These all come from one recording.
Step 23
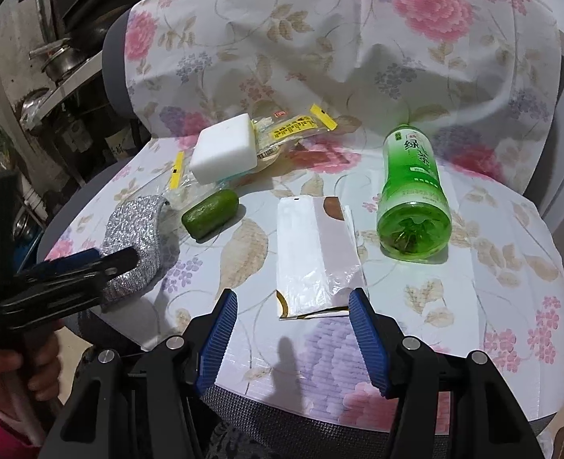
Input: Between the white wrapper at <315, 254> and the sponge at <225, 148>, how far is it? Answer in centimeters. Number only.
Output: 14.4
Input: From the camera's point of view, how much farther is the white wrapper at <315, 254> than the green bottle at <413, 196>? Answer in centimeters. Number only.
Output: 4.7
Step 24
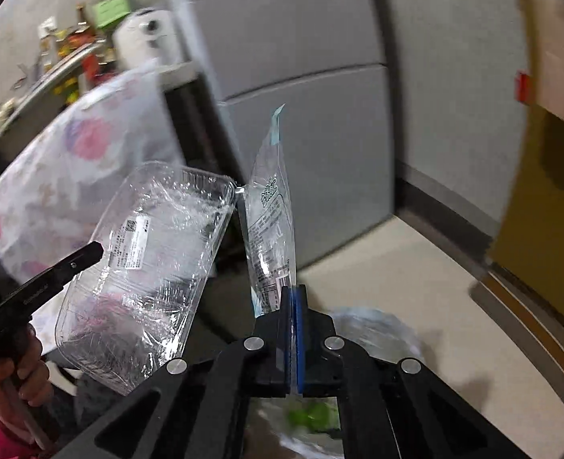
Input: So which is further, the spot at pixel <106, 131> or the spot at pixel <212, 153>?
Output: spot at pixel <212, 153>
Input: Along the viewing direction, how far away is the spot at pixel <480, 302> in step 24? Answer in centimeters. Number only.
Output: 57.0
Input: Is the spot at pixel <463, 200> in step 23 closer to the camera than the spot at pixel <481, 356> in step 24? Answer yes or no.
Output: yes
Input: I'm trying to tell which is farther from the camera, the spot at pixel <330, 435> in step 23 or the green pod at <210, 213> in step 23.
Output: green pod at <210, 213> in step 23
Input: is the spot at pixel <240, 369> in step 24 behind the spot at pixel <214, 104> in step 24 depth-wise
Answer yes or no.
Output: no
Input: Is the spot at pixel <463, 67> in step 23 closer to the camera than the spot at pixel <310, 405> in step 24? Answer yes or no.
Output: yes
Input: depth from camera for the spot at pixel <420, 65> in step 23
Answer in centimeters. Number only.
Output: 22.6
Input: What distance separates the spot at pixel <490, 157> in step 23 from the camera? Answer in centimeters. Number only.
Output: 26.2
